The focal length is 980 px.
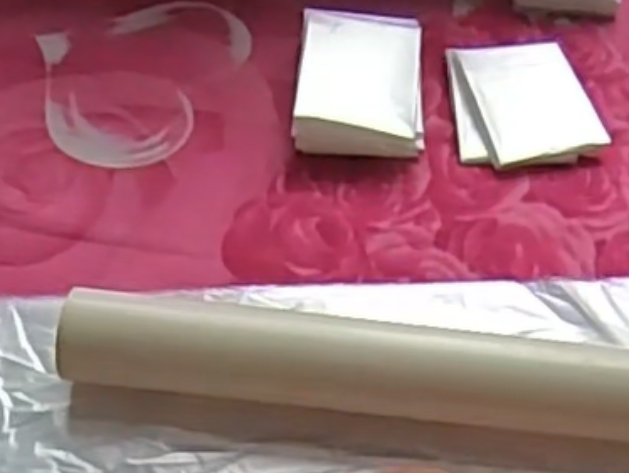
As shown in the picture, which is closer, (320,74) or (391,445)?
(391,445)

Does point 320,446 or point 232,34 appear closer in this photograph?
point 320,446

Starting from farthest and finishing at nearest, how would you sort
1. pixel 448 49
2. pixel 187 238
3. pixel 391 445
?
pixel 448 49 > pixel 187 238 > pixel 391 445

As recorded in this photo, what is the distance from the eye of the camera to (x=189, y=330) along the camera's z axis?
423mm

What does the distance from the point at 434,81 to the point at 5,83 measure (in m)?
0.232

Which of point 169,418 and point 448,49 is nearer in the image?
point 169,418

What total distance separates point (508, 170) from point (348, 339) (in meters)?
0.142

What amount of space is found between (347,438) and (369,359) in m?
0.034

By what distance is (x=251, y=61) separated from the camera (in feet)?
1.808

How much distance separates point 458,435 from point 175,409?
0.392 feet

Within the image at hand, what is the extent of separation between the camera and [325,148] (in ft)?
1.656

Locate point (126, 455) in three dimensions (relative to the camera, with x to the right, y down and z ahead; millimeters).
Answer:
(-77, 90, 418)

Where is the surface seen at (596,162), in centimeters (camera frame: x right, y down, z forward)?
(14.9, -3.9, 51.0)

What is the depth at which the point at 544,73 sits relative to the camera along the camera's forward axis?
531 mm

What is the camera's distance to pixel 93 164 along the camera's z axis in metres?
0.513

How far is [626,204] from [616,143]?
0.040 meters

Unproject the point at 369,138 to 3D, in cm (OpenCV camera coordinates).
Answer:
(2.8, -5.0, 49.9)

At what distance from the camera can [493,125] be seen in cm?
51.2

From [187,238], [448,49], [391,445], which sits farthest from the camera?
[448,49]

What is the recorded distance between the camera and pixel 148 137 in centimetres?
52.3

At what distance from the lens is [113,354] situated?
0.416 m

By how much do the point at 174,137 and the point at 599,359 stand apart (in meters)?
0.248

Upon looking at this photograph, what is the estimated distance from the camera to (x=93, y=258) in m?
0.477
